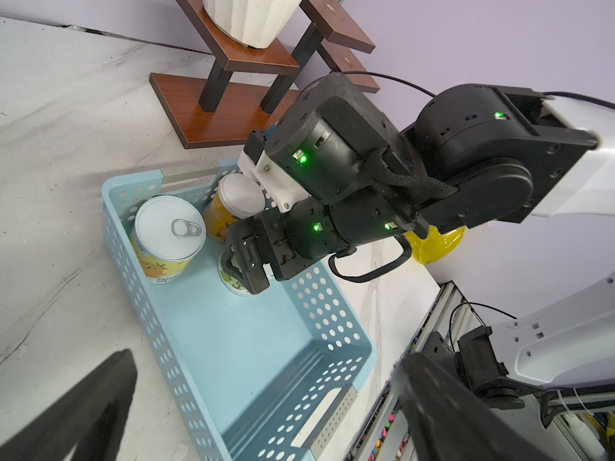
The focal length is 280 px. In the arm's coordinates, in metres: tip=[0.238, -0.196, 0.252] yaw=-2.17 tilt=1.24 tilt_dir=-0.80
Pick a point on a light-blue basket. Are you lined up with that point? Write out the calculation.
Light-blue basket: pixel (251, 355)
Spot straight below the gripper: (137, 431)
Error right in the picture ≈ 0.110 m
Error up in the picture ≈ 0.074 m
Picture right, in the arm's axes = (cos(yaw), sin(yaw)) = (cos(-2.17), sin(-2.17)) = (-0.564, -0.826)
Picture up, in the arm's axes = (-sin(yaw), cos(yaw)) = (0.826, -0.564)
Move = error right * picture right + error up * picture up = 0.110 * (-0.564, -0.826) + 0.074 * (0.826, -0.564) = (-0.001, -0.133) m
New position = tip + move = (0.238, -0.196) + (-0.001, -0.133) = (0.237, -0.329) m
Distance to move = sqrt((-0.001)^2 + (-0.133)^2) = 0.133 m
Lined up (within 0.02 m)? 0.133 >= 0.02, so no
